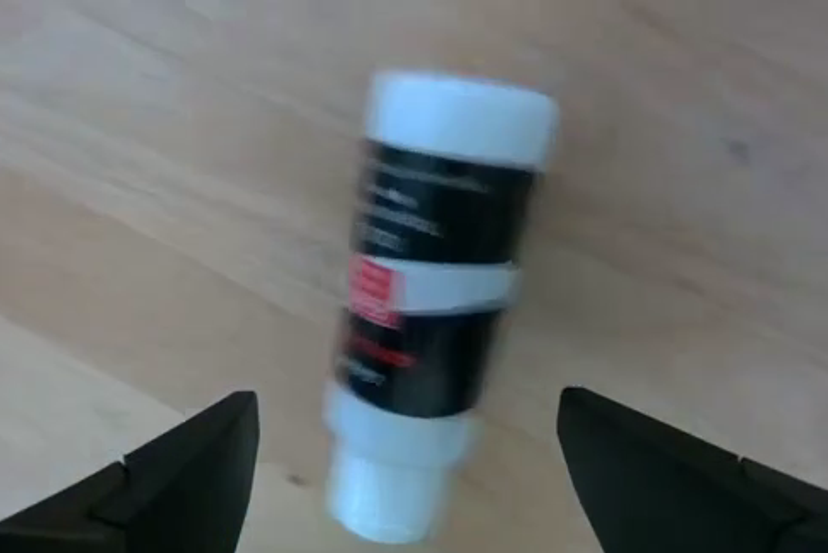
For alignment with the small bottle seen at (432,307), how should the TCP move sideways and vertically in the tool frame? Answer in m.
0.004 meters right; 0.023 meters up

